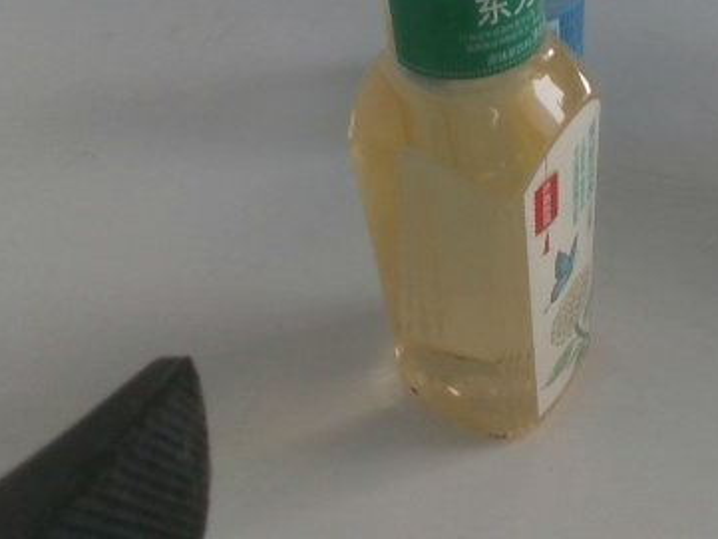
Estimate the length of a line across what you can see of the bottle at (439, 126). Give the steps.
True span ~ 7.1 cm
Opposite edges: (351, 123), (597, 133)
Span in the image = sqrt((597 - 351)**2 + (133 - 123)**2) = 246 px
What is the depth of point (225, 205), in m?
0.415
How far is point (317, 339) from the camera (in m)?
0.355
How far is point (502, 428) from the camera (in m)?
0.313
